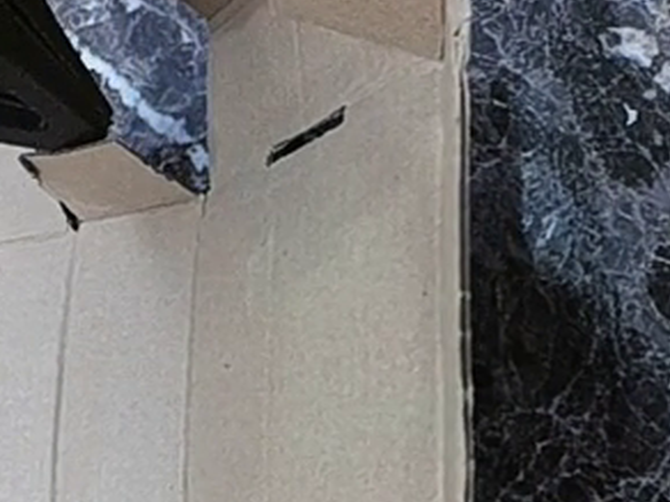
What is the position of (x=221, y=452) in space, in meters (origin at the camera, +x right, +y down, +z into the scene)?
(-0.028, 0.048, 0.186)

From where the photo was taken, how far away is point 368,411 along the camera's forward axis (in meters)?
0.146

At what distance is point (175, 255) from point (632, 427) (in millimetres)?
130

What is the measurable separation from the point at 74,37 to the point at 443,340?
8.06 inches

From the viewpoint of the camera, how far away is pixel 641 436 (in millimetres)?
170

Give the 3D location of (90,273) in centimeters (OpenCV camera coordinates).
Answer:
(-7.3, 0.5, 22.7)

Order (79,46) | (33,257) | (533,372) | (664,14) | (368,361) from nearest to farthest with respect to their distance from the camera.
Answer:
(368,361) < (533,372) < (664,14) < (33,257) < (79,46)

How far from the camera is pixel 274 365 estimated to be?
0.175 m

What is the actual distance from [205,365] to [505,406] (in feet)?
0.253

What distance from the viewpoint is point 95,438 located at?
0.210 m

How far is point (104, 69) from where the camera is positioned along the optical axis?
0.260 metres

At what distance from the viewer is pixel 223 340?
0.640 feet

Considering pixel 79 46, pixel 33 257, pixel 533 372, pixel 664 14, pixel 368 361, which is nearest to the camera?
pixel 368 361

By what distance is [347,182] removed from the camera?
0.554 feet

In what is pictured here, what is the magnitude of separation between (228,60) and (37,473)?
13.0cm

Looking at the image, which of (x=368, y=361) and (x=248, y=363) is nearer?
(x=368, y=361)

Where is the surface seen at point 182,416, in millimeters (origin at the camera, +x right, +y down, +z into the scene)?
(-41, 43, 203)

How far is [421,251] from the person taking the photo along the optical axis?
5.72 inches

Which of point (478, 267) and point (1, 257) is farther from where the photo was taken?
point (1, 257)

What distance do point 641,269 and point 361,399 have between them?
82 mm

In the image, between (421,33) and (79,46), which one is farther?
(79,46)

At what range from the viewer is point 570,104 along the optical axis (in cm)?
20.3

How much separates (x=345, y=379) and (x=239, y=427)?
1.59 inches
